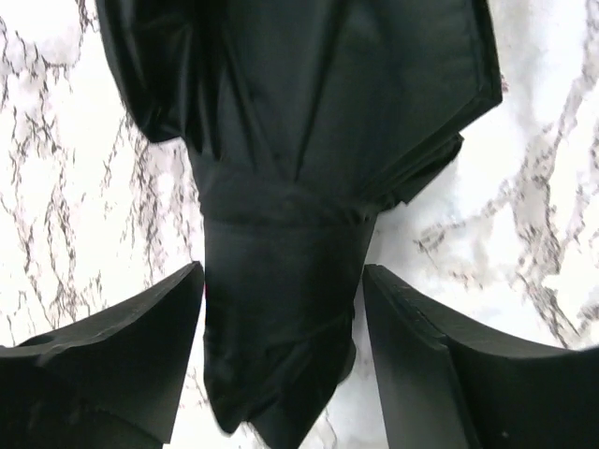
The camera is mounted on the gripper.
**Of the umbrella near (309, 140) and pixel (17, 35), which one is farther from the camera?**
pixel (17, 35)

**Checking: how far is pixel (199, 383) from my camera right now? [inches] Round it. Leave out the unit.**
7

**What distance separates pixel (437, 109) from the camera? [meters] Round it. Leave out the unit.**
0.09

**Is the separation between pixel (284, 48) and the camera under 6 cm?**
No

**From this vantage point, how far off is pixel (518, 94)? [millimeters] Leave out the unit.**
148

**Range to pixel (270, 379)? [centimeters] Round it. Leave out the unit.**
12

